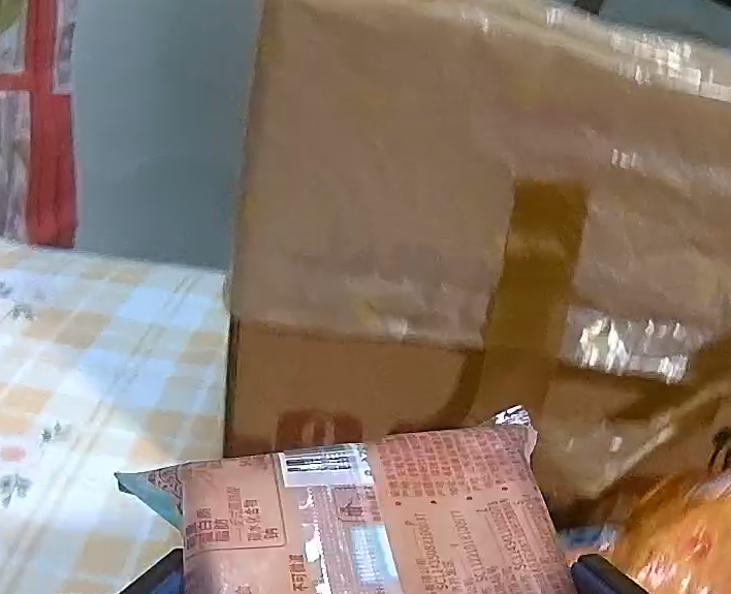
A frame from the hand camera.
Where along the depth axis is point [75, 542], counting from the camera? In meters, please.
Approximately 0.285 m.

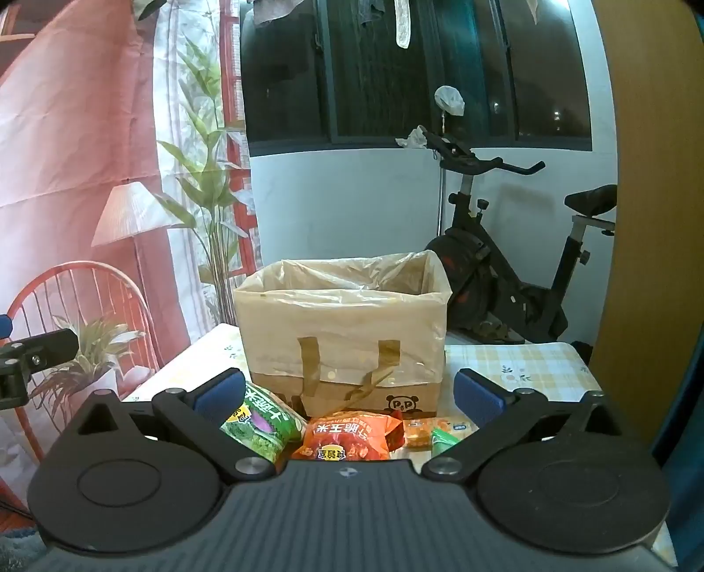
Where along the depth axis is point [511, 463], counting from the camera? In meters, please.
Approximately 0.051 m.

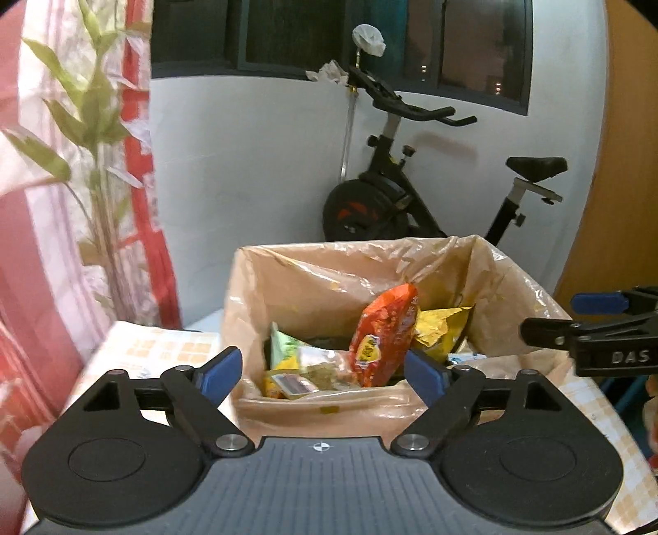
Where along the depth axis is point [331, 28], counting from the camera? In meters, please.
Approximately 1.258 m.

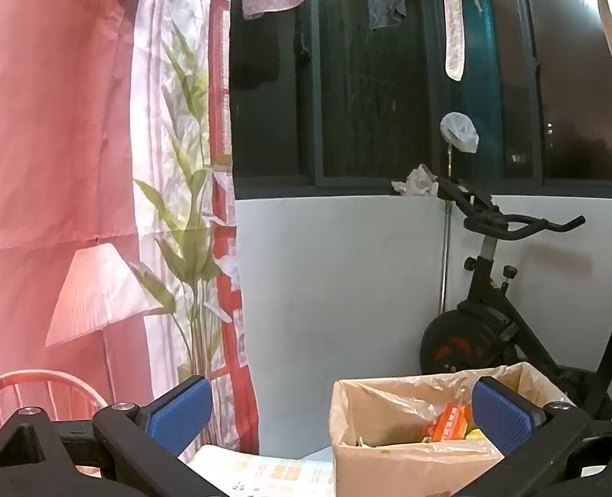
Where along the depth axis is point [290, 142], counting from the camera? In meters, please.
Approximately 1.625 m.

